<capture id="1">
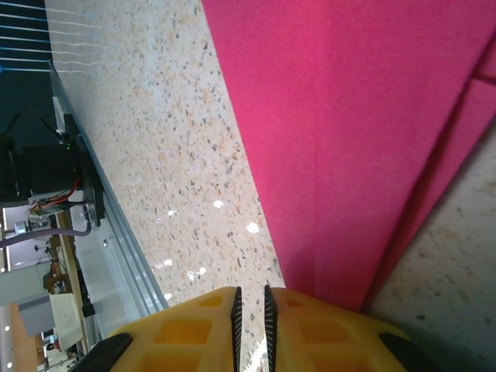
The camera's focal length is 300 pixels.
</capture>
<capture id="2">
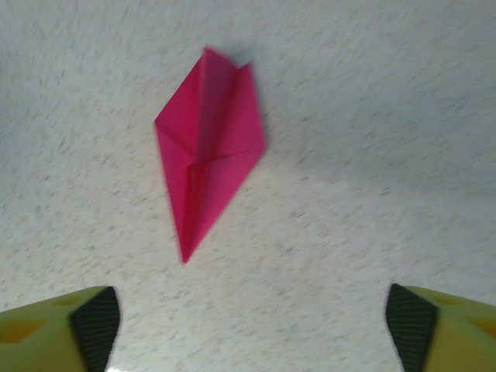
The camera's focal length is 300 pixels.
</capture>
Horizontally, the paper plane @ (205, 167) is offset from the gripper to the left.
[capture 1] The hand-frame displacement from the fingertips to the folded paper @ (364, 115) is 0.023 m right, 0.058 m up and 0.004 m back.
